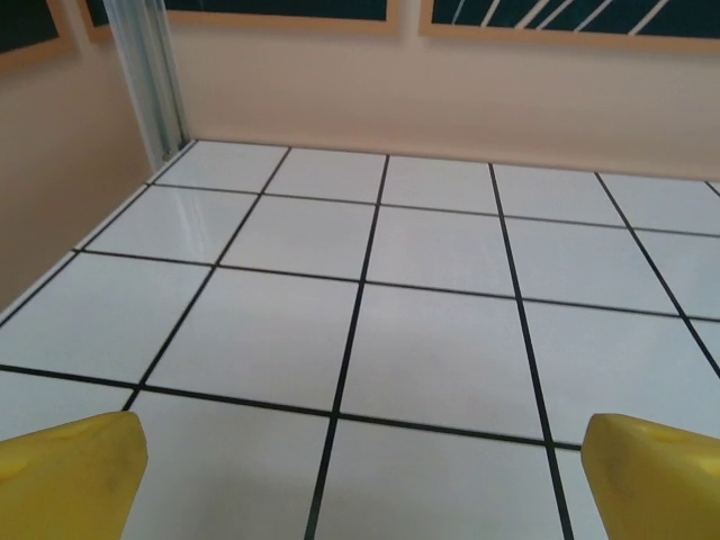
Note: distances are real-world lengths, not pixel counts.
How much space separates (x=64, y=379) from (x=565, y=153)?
0.470 m

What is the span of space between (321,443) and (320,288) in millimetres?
107

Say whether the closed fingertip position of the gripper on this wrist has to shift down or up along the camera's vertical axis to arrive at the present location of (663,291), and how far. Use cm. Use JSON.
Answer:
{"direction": "up", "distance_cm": 2.2}

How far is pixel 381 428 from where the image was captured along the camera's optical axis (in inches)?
8.16

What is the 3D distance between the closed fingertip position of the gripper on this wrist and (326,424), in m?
0.121

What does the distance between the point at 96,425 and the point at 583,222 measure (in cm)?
36.0

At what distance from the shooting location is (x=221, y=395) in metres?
0.219

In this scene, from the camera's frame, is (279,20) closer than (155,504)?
No

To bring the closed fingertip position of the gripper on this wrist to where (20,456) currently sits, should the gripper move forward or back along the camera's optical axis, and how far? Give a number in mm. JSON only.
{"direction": "back", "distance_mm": 22}

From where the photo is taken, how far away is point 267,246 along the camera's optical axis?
12.51 inches

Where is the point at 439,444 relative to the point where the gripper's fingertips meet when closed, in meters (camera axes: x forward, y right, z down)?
(0.107, 0.036, 0.044)

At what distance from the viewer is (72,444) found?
75 millimetres

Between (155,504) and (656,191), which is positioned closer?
(155,504)

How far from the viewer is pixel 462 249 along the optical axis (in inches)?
12.60

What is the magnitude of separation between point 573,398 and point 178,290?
23.4 cm

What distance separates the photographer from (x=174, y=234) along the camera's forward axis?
32.8 centimetres

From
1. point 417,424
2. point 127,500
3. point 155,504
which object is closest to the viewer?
point 127,500

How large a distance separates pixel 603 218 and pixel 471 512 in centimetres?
27.4

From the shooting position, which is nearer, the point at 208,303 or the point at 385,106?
the point at 208,303

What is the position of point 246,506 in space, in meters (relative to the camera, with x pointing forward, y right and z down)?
(0.178, -0.045, 0.094)

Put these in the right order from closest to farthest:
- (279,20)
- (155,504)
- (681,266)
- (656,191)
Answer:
(155,504), (681,266), (656,191), (279,20)

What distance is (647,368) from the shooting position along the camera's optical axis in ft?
0.779

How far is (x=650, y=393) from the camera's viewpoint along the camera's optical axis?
22.5cm

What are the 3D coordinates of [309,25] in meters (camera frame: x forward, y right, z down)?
(0.424, -0.046, -0.237)

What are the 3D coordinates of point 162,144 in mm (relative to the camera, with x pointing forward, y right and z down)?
(484, -214, -140)

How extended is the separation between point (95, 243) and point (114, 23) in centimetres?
23.1

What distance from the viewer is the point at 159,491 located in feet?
0.597
